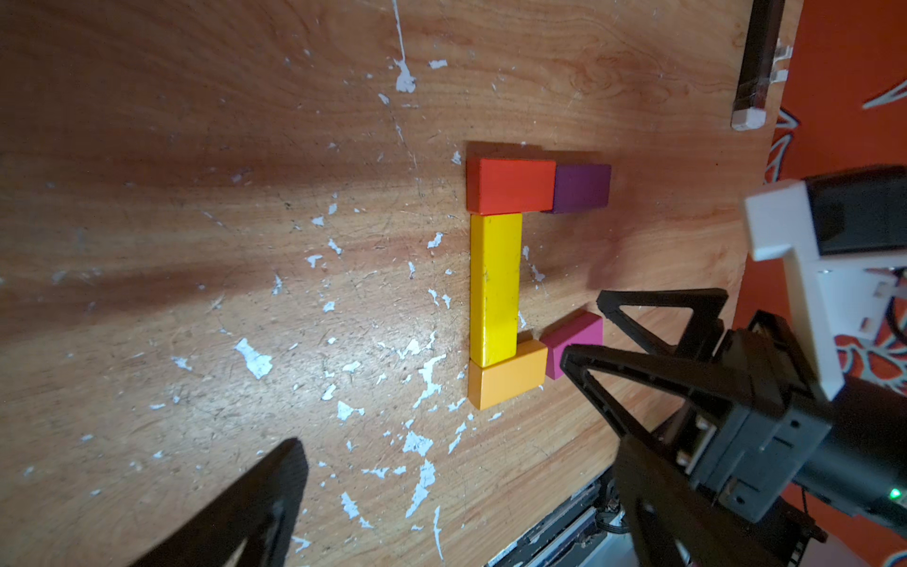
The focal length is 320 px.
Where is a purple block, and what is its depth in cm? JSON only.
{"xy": [581, 182], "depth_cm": 21.5}
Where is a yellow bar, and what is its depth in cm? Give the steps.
Location: (496, 237)
Endpoints: (492, 363), (496, 215)
Size in pixels = √((496 - 492)² + (363 - 215)²) = 148 px
Real size ≈ 8.9 cm
Distance from the camera = focal length × real size / size in pixels = 320 × 8.9 / 148 = 19.2 cm
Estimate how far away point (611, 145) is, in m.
0.25
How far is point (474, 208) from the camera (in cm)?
17.9
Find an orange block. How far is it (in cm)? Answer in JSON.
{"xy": [508, 185], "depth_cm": 18.2}
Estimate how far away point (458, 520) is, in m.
0.24
